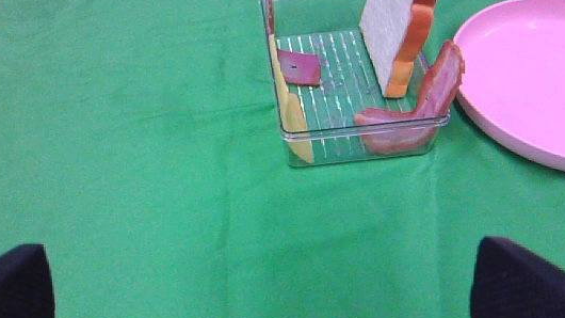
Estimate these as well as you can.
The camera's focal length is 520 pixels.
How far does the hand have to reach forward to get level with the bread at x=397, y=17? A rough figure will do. Looks like 35 cm.
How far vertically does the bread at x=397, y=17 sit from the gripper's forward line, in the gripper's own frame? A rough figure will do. Approximately 1 cm up.
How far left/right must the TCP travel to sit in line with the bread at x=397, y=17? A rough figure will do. Roughly 12 cm right for the bread at x=397, y=17.
